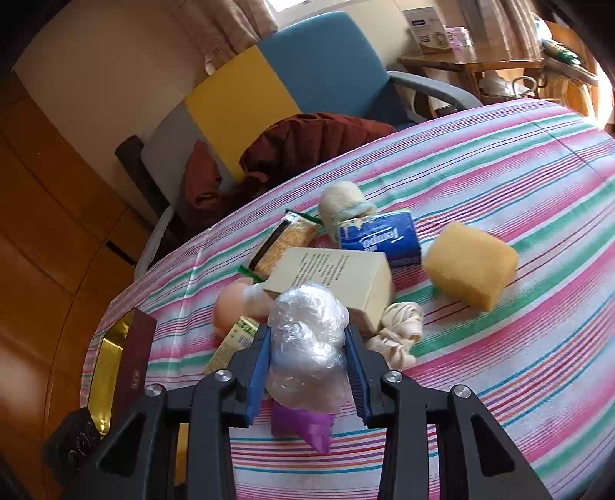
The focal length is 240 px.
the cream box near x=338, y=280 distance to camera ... 175 mm
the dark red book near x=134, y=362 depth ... 304 mm
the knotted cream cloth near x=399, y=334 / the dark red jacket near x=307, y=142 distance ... 488 mm
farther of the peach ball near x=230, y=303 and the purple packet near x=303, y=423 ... the peach ball
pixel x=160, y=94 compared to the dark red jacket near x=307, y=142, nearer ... the dark red jacket near x=307, y=142
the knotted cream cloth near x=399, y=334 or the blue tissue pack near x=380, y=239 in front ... the knotted cream cloth
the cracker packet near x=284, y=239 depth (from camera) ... 284 mm
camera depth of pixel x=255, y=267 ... 280 mm
